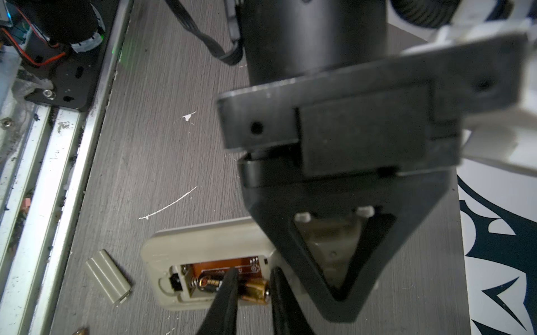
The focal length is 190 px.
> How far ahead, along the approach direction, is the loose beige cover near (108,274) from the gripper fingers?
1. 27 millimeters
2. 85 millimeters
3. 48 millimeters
2
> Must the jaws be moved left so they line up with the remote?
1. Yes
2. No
1
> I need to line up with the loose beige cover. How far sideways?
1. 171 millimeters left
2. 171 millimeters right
1
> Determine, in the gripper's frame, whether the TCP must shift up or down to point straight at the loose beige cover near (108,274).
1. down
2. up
1
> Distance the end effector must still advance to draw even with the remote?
14 millimeters
